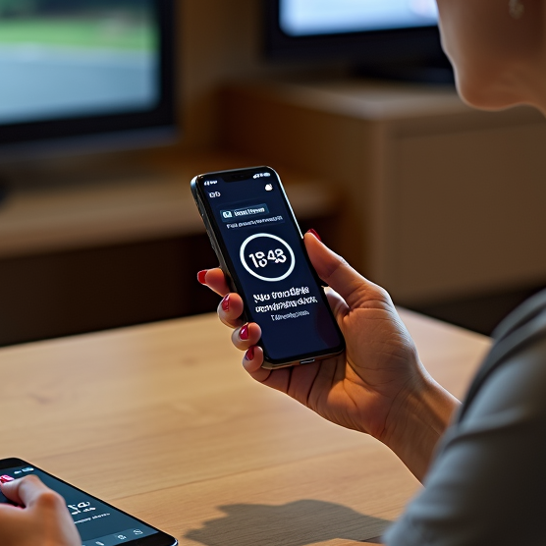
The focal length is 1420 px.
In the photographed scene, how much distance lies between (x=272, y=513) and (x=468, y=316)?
254 cm

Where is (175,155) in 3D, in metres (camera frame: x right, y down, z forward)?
(-0.22, -0.27, 3.26)

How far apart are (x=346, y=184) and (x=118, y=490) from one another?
1861mm

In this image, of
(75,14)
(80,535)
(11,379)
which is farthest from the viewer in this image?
(75,14)

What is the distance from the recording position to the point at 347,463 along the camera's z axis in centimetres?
126

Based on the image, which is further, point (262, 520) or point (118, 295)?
point (118, 295)

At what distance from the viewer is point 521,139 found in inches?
123

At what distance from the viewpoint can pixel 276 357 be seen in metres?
1.20

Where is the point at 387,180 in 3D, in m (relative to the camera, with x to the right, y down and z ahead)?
(0.24, -0.19, 2.95)

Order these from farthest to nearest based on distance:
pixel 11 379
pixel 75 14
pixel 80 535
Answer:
pixel 75 14
pixel 11 379
pixel 80 535

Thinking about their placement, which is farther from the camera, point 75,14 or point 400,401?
point 75,14

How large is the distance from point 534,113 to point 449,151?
0.27 m

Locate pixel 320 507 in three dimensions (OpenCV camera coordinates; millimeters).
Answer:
(39, 191, 1173)

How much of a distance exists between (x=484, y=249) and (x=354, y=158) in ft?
1.28

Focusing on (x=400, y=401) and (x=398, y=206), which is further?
(x=398, y=206)

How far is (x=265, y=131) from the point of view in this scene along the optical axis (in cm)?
321

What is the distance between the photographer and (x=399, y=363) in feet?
3.98

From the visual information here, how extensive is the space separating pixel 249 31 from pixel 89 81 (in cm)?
51

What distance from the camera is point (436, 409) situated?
3.92 ft

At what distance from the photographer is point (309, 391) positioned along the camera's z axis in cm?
124

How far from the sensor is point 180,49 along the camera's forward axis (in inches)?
127

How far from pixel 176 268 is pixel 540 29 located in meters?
2.48

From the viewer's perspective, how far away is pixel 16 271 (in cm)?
312
